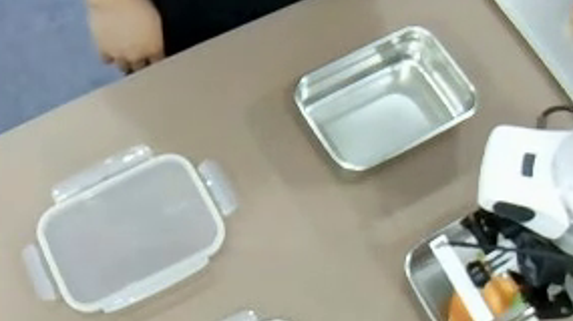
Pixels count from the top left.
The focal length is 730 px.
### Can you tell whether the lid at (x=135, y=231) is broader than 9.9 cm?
yes

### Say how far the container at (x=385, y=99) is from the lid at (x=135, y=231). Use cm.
The lid at (x=135, y=231) lies at a distance from the container at (x=385, y=99) of about 32.7 cm.

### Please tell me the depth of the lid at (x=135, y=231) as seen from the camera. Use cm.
From the lens, the lid at (x=135, y=231) is about 77.9 cm away.

